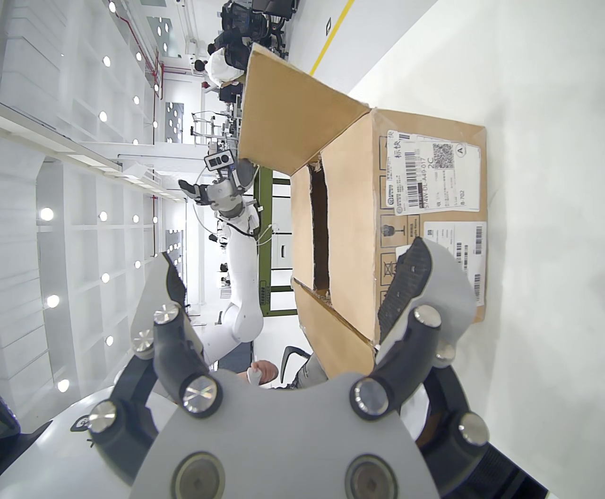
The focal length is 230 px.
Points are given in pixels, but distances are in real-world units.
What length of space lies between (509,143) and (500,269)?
0.142 m

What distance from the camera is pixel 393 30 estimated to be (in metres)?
1.170

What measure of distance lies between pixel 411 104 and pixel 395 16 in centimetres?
133.6

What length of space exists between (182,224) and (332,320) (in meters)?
7.425

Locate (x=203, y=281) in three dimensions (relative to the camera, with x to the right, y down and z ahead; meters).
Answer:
(-2.605, 1.201, 6.504)

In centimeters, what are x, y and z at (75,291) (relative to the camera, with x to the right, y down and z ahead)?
(-436.4, 103.4, 429.8)

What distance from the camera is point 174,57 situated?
5586 mm

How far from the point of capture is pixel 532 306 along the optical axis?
212 millimetres

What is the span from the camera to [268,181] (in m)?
0.909

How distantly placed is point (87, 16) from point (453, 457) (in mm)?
6970

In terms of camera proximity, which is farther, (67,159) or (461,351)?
(67,159)

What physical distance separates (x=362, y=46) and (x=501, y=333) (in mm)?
1895

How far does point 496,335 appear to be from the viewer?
247 millimetres

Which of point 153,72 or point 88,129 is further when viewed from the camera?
point 153,72

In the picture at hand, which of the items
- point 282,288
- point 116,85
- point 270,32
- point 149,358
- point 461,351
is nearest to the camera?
point 149,358

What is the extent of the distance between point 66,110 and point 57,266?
291.3cm

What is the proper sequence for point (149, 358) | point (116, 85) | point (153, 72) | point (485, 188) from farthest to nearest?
point (153, 72) > point (116, 85) > point (485, 188) > point (149, 358)

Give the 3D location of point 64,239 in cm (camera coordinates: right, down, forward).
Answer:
(-441.3, -1.1, 412.6)

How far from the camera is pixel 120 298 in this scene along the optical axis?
217.04 inches

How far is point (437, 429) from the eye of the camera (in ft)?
0.198

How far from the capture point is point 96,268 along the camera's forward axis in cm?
488.5

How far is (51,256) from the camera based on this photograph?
397.6cm

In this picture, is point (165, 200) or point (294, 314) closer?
point (294, 314)
